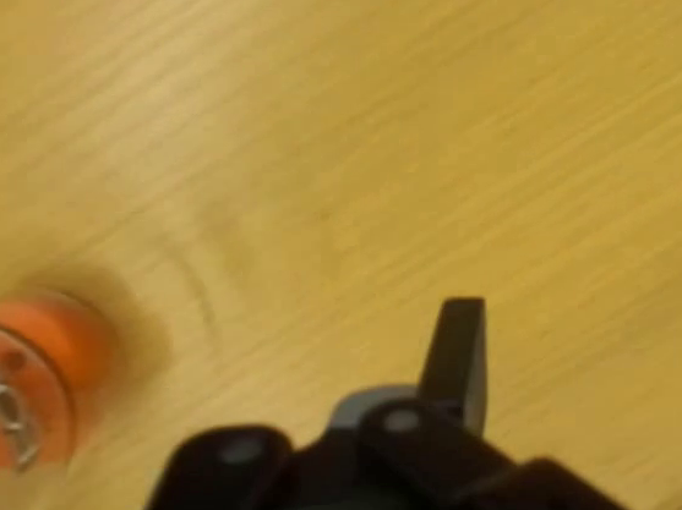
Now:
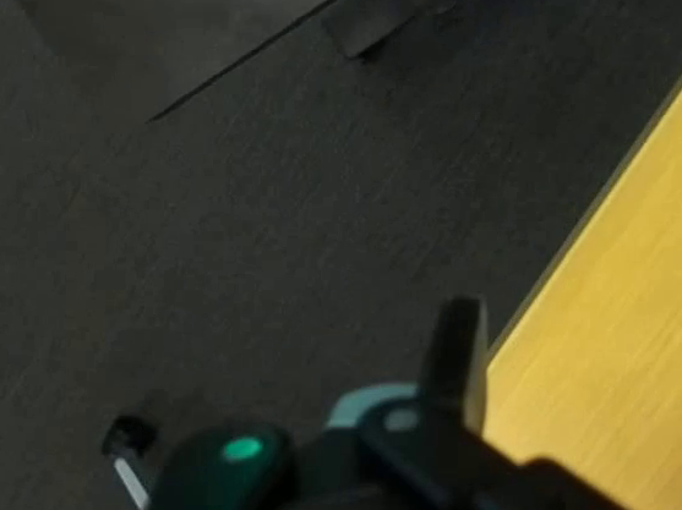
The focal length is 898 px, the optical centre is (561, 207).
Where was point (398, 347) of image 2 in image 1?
hidden
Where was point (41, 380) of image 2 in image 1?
out of view
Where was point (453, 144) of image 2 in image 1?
hidden
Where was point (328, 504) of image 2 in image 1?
on the gripper
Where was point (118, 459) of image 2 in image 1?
out of view
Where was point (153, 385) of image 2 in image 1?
out of view
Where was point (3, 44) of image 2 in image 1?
out of view
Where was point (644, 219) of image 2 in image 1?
out of view
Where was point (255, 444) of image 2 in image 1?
on the gripper
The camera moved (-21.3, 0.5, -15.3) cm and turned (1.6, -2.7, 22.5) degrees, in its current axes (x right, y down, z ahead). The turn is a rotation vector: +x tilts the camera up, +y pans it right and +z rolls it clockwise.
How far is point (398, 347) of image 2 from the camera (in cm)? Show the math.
In image 1: hidden, so can't triangulate
Estimated depth ≈ 148.1 cm
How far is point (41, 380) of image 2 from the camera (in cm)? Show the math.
In image 1: out of view, so can't triangulate
Estimated depth ≈ 147.3 cm
